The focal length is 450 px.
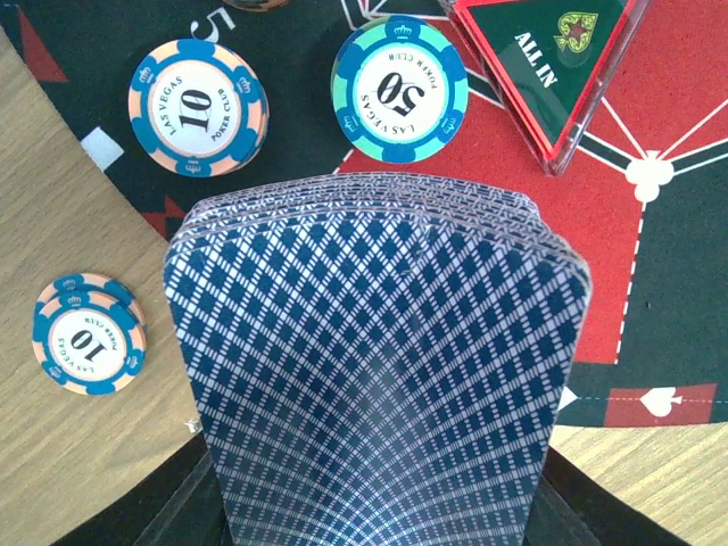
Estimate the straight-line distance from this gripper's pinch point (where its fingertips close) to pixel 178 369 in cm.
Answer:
10.3

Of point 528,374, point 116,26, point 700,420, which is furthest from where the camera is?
point 700,420

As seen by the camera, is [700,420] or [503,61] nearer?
[503,61]

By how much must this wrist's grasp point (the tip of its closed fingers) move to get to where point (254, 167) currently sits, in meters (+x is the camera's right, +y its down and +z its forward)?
(-0.037, -0.071, 0.056)

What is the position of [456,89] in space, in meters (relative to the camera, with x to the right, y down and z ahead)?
(0.028, -0.055, 0.130)

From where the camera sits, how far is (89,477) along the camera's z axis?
0.18 metres

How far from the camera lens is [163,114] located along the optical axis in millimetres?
134

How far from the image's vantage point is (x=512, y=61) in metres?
0.14

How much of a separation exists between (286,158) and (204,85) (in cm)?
3.3

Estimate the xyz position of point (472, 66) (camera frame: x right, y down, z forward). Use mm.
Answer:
(36, -69, 144)

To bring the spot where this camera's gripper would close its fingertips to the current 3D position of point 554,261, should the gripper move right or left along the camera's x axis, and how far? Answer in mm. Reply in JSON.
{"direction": "right", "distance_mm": 22}

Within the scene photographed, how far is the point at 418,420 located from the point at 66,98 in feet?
0.51

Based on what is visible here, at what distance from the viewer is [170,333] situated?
0.17 meters

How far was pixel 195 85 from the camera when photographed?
13.2 centimetres

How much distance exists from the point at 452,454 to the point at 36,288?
16.4 centimetres

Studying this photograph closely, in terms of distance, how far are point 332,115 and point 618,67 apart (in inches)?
3.77

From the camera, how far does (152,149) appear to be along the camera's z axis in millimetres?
136

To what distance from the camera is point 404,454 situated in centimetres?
7.0

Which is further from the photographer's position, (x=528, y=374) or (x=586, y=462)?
(x=586, y=462)

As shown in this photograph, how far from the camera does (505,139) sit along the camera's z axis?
0.15 m

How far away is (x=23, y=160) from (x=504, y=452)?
175mm

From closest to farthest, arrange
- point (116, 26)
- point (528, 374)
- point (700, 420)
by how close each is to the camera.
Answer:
point (528, 374), point (116, 26), point (700, 420)

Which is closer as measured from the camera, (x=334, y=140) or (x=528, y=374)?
(x=528, y=374)

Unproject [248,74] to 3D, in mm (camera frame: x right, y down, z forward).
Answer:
(-34, -60, 132)

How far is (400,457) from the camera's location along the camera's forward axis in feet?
0.23

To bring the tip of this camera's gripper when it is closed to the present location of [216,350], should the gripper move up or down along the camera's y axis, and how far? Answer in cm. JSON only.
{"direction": "up", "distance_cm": 2.4}
